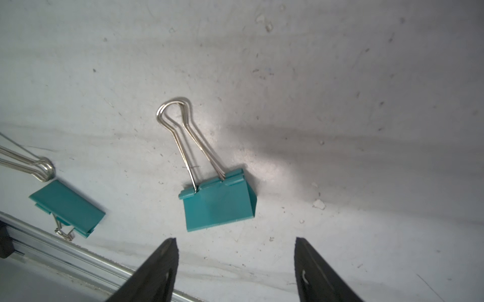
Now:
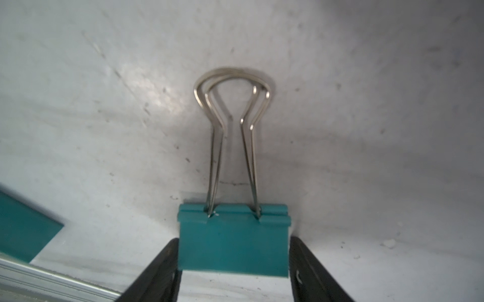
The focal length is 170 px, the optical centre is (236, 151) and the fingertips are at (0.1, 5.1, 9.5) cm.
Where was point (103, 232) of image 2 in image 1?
[127, 217]
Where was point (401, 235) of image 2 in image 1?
[322, 195]
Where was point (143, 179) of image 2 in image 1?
[141, 171]
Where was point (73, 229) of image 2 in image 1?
[111, 216]
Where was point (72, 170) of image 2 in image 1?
[106, 171]
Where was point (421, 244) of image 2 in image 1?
[344, 202]
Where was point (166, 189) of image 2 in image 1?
[155, 177]
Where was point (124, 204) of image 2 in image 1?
[135, 191]
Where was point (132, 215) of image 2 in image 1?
[141, 200]
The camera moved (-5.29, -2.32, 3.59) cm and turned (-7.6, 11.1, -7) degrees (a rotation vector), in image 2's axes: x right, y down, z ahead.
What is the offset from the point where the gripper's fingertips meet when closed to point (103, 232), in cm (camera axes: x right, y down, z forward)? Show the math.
Match in image 1: (127, 217)
Lens distortion: small
Without the rotation = (127, 217) rotated by (7.6, -11.1, 7) degrees = (72, 183)
Disparity in y = 183 - 232 = -49 px
Pixels from centre = 183 - 151 = 32 px
Depth = (focal length · move down - pixels from centre · move ahead) / disparity = (170 · (-2.32) - 32 · 3.59) / (-49) = (-394.4 - 114.88) / (-49) = -509.28 / (-49) = 10.4 cm
Right of the camera ≈ -8.1 cm
Down from the camera ≈ 4.7 cm
Offset = (right, down, depth) - fingertips = (-8.1, 4.7, 10.4) - (0.1, 5.1, 9.5) = (-8.2, -0.4, 0.9) cm
Is that point where the fingertips would close? no
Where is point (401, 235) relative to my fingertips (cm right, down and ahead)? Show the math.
Match in image 1: (322, 195)
Lens distortion: small
Without the rotation = (322, 195) rotated by (7.6, -11.1, 7) degrees = (278, 177)
Disparity in x = 278 - 401 = -123 px
Pixels from centre = 278 - 236 = 42 px
Depth = (focal length · move right - pixels from centre · move ahead) / disparity = (170 · (-5.29) - 42 · 3.59) / (-123) = (-899.3 - 150.78) / (-123) = -1050.08 / (-123) = 8.5 cm
Right of the camera ≈ 8.3 cm
Down from the camera ≈ 4.0 cm
Offset = (right, down, depth) - fingertips = (8.3, 4.0, 8.5) - (0.1, 5.1, 9.5) = (8.2, -1.1, -1.0) cm
Is that point where the fingertips would close? no
